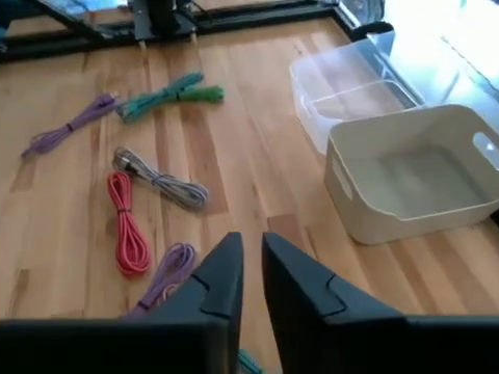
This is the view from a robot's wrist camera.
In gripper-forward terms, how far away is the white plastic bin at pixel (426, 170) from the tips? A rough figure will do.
341 millimeters.
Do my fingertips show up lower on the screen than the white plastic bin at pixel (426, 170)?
Yes.
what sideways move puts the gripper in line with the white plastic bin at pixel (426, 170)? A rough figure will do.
267 millimeters to the right.
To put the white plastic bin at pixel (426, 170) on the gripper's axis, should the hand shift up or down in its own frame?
Down.
